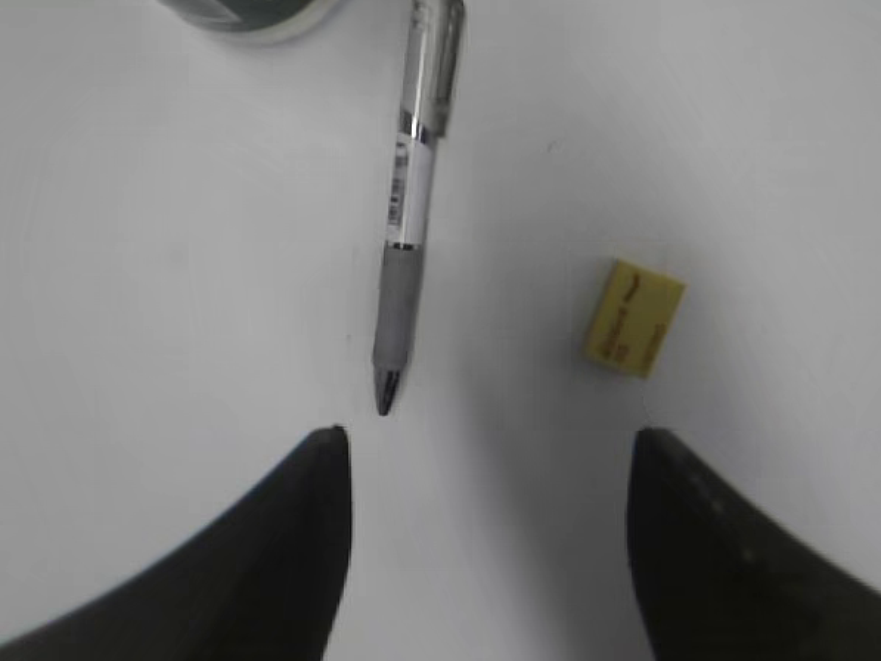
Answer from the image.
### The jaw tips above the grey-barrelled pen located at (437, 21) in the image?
No

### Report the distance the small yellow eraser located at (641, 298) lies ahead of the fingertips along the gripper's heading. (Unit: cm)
10.2 centimeters

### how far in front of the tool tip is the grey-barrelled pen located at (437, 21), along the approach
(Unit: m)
0.121 meters

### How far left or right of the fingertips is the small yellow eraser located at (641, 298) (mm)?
48 millimeters right

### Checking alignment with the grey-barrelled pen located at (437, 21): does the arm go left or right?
Left

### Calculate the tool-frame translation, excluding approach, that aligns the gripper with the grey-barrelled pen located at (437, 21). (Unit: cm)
1.3 centimeters left, then 6.8 centimeters up

